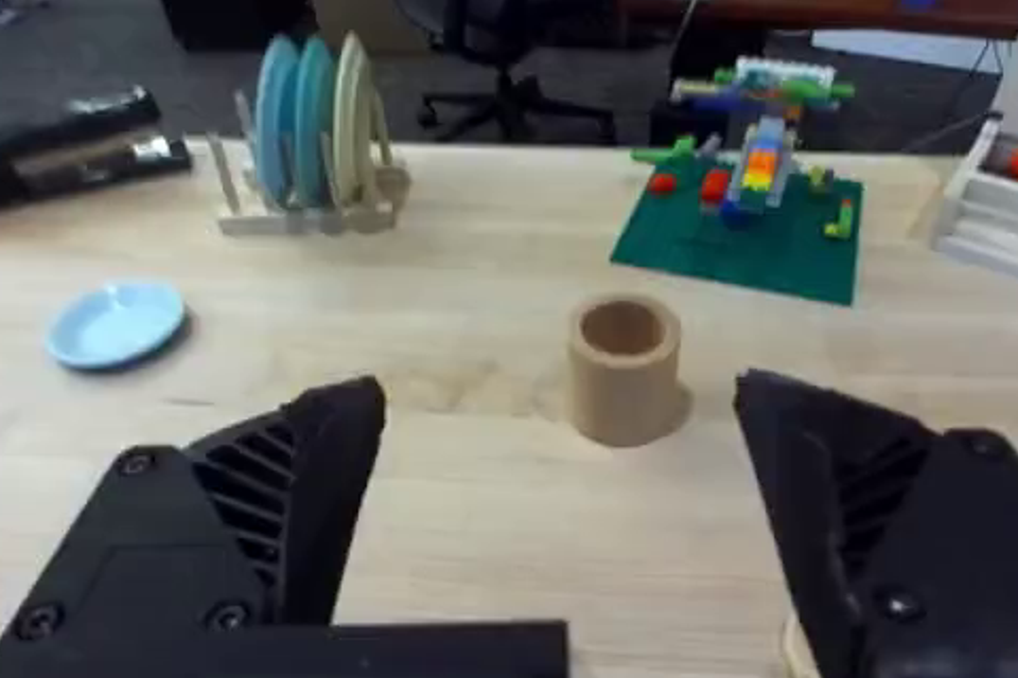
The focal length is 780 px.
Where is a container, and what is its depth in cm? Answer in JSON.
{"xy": [624, 367], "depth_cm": 37.1}
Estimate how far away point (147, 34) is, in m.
3.386
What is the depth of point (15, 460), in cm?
40.8
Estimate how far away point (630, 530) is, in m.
0.369
